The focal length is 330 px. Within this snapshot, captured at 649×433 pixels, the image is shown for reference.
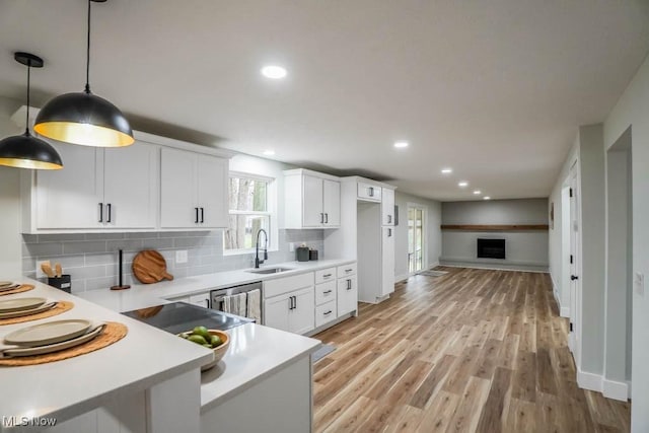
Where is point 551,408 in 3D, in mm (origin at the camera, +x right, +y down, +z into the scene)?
(1792, 1516, 2607)

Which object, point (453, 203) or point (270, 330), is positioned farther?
point (453, 203)

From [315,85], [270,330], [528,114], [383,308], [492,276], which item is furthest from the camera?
[492,276]

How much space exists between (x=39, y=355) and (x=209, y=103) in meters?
1.97

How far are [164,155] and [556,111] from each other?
129 inches

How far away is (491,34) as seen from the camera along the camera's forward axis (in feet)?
5.14

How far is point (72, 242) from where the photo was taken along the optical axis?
8.57ft

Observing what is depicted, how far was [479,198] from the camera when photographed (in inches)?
415

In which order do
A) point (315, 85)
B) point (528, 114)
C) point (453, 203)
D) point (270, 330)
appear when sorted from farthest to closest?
point (453, 203), point (528, 114), point (315, 85), point (270, 330)

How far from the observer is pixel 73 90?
2.21 m

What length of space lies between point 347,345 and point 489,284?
5525 mm

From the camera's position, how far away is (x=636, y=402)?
196 centimetres

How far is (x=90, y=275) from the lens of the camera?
8.91 ft

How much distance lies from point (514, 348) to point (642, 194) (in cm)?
269

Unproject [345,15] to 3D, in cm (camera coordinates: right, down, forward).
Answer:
(9, -87, 143)

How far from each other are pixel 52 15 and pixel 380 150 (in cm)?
313

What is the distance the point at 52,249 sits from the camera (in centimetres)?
251

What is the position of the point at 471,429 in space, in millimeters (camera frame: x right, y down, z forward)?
(1040, 1511, 2340)

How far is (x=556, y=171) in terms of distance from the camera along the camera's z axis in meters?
5.43

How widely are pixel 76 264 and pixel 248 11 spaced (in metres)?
2.42

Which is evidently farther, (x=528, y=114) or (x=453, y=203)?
(x=453, y=203)

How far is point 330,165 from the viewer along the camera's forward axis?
4984 millimetres

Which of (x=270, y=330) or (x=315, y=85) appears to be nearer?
(x=270, y=330)
